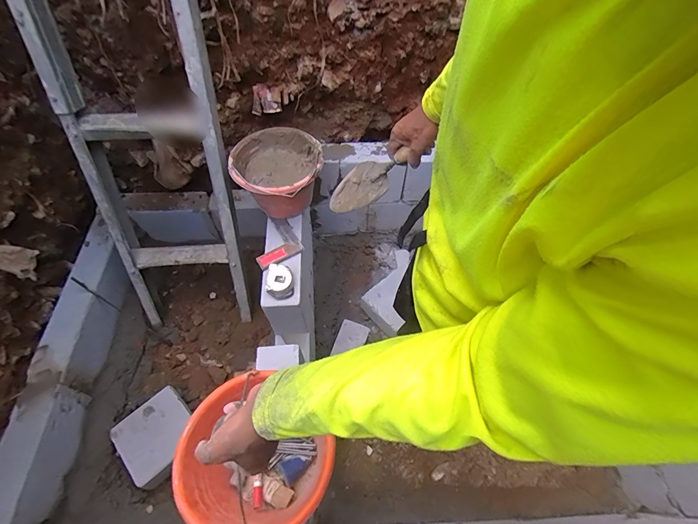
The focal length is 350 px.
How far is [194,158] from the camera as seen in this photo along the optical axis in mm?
1297

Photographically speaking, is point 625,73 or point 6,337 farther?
point 6,337

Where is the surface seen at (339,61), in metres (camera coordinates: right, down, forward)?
(-0.029, -0.593, 1.023)

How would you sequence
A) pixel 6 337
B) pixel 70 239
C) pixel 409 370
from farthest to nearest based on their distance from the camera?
pixel 70 239, pixel 6 337, pixel 409 370

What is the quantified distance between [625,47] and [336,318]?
1.229m

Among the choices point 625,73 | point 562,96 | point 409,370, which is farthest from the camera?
point 409,370

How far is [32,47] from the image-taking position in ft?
2.442

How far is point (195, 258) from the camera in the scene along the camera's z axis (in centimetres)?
115.3

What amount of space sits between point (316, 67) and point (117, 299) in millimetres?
1047

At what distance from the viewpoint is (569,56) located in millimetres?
152

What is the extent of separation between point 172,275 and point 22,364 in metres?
0.543

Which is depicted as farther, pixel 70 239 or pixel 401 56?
pixel 70 239

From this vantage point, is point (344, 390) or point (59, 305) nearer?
point (344, 390)

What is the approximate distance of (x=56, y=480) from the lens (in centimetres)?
94.2

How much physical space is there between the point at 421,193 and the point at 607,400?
1185 mm

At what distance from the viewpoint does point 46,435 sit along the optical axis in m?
0.928

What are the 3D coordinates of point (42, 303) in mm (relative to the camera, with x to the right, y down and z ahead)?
(-971, 132, 1096)

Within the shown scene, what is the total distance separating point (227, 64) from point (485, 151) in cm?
97.5

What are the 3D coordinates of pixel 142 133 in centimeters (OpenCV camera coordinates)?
(-55.0, -34.3, 92.1)

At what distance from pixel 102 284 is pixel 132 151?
473mm

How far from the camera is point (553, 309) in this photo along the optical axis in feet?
0.564

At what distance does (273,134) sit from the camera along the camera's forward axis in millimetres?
1002

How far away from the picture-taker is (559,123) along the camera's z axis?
0.535ft
